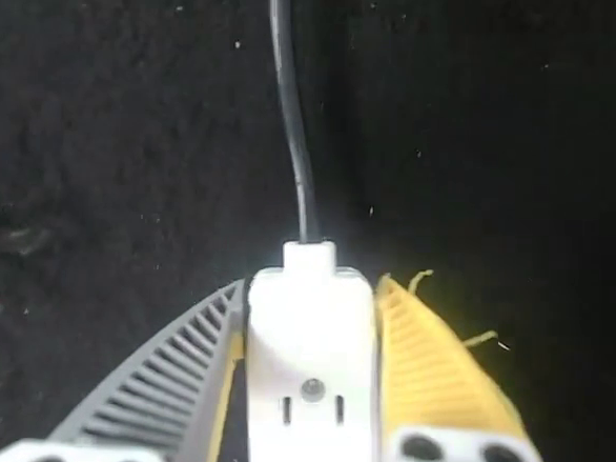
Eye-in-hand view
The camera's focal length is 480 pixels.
| measured depth of the outlet socket @ 311,403 | 114 mm |
| lens-to-pixel 261,31 distance | 133 mm |
| camera depth of pixel 143,422 | 81 mm |
